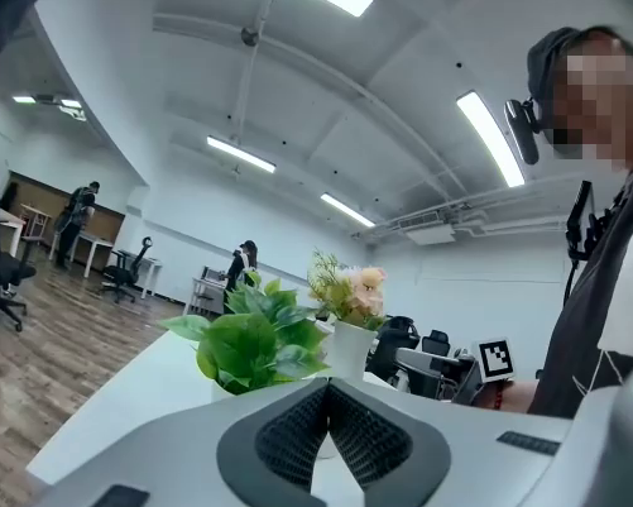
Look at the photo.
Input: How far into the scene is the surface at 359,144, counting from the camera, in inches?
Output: About 116.2 inches
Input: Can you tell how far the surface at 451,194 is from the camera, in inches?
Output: About 116.4 inches
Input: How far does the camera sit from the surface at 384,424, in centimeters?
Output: About 5.3 centimeters
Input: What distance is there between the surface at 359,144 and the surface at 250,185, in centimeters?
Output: About 268.0 centimeters
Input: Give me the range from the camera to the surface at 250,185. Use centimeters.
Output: About 441.6 centimeters
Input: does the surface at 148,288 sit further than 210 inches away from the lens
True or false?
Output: False
